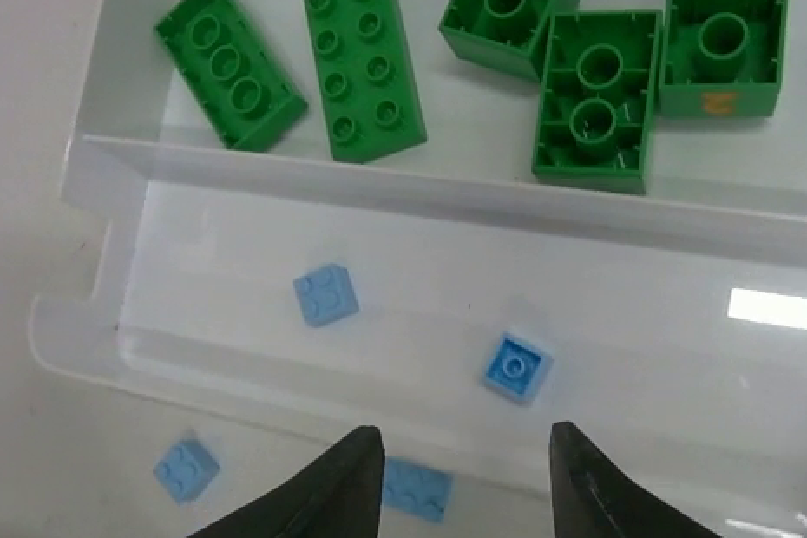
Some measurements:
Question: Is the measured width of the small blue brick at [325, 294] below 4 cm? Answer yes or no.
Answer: Yes.

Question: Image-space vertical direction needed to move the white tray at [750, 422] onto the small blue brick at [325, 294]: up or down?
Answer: Up.

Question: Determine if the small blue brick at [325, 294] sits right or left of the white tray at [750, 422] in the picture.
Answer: Left.

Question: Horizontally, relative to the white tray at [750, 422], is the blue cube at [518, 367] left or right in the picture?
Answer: Left.

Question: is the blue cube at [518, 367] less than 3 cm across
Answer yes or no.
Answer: Yes.

